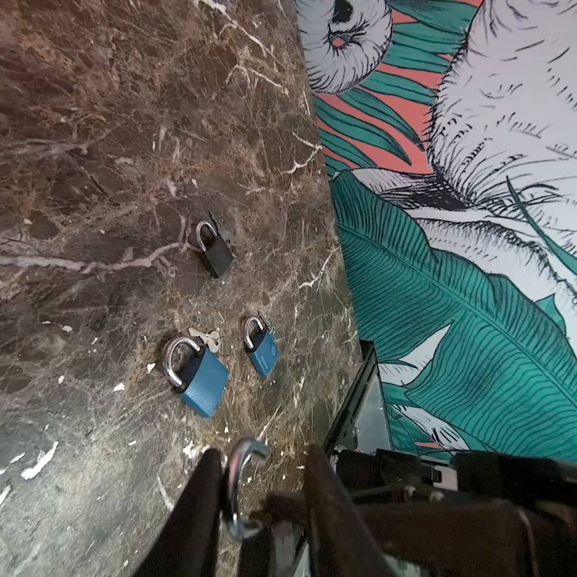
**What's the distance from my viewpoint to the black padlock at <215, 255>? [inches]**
12 in

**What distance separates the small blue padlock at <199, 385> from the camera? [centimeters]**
27 cm

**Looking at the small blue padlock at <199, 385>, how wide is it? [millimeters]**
43 mm

